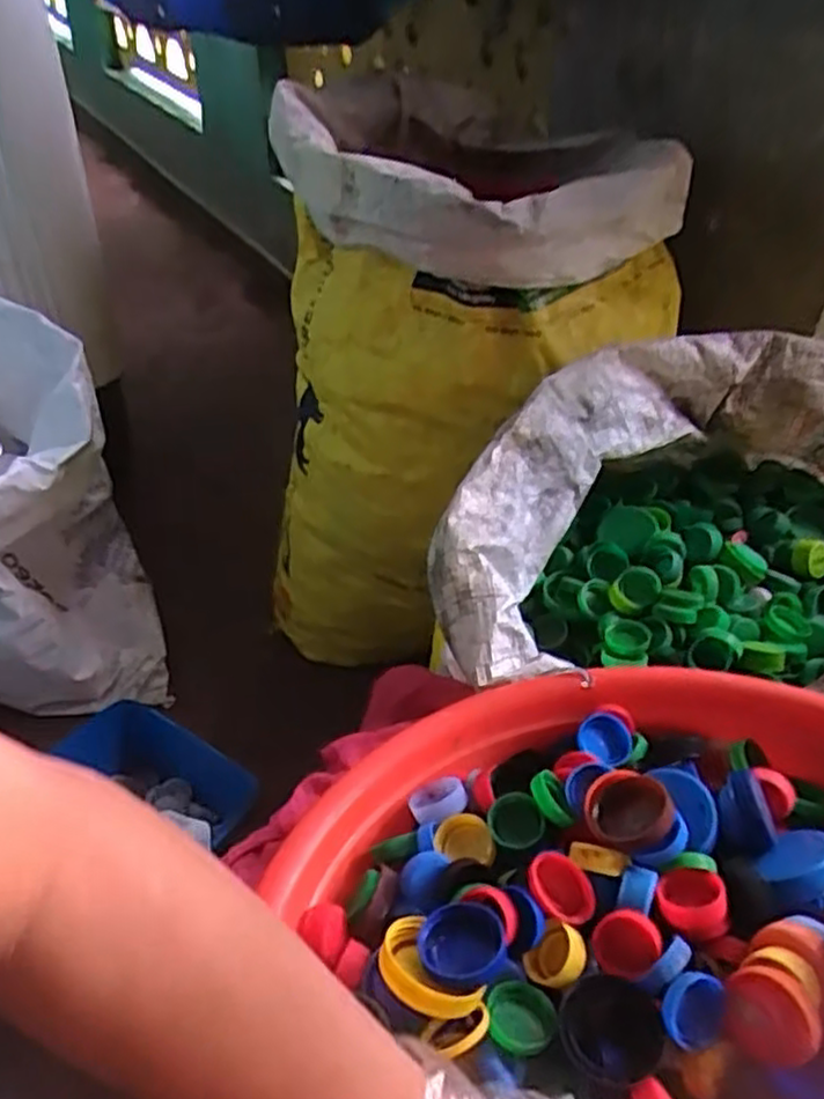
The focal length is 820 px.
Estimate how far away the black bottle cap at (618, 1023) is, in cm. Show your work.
Opposite edges: (611, 975), (612, 1085)
Actual size ≈ 4.9 cm
Apparent size = sqrt((612 - 611)^2 + (1085 - 975)^2) = 110 px
Distance from the camera = focal length * actual size / apparent size = 820 * 4.9 / 110 = 36.5 cm
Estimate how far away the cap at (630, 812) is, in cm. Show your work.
Opposite edges: (584, 813), (675, 813)
Actual size ≈ 4.6 cm
Apparent size = 675 - 584 = 91 px
Distance from the camera = focal length * actual size / apparent size = 820 * 4.6 / 91 = 41.5 cm
